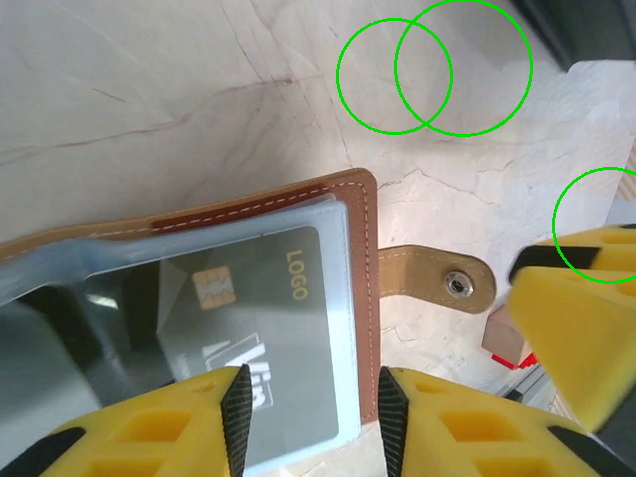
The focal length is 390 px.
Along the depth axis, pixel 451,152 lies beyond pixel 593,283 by 96 mm.
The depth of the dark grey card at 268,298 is 101 mm.
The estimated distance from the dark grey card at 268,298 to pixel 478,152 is 161 mm.
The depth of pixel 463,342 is 286 mm.
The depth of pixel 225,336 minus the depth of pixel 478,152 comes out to -108 mm.
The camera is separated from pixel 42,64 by 81 mm.
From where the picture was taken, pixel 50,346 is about 87 mm away.
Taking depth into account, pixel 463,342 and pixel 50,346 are 267 mm apart.
